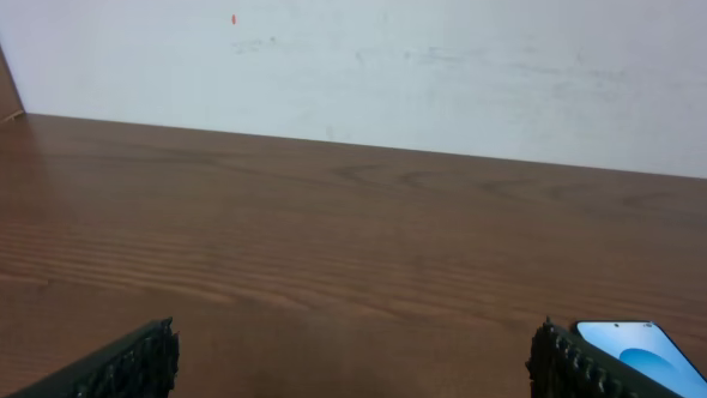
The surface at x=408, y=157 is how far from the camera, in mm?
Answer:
591 millimeters.
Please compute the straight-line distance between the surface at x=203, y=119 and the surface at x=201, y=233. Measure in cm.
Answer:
28.0 centimeters.
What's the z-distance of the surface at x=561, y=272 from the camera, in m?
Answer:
0.382 meters.
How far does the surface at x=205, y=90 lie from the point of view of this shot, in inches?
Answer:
23.1 inches.
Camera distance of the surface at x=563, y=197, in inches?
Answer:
20.6 inches.
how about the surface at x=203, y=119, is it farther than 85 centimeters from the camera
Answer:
No.
